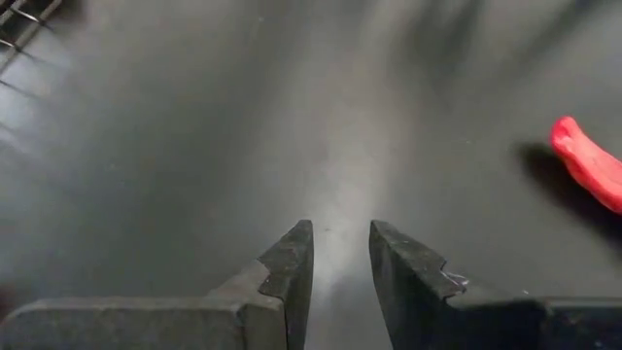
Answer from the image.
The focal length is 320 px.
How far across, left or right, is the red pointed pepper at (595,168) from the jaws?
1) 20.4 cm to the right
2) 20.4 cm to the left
1) 20.4 cm to the right
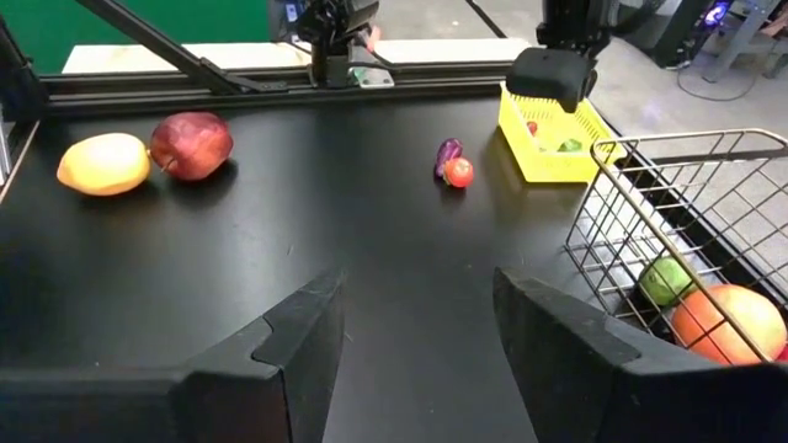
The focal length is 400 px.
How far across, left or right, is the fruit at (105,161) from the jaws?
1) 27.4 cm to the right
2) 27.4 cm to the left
2) 27.4 cm to the left
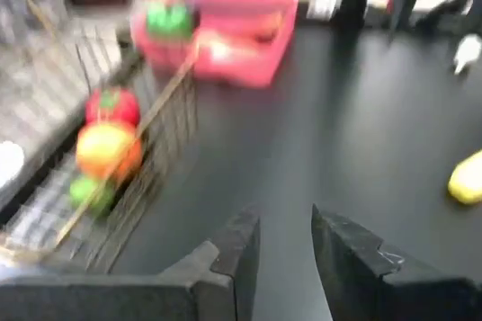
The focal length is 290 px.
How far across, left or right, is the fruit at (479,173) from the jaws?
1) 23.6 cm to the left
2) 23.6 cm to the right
2) 23.6 cm to the right
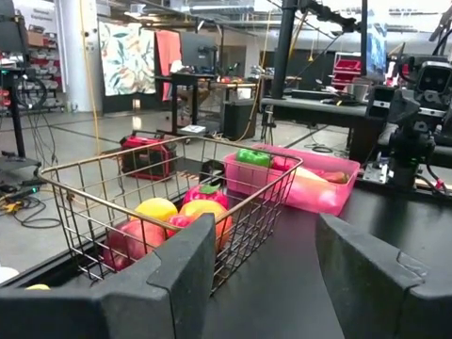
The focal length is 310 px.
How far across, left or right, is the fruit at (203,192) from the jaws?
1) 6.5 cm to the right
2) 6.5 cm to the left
2) 6.5 cm to the left
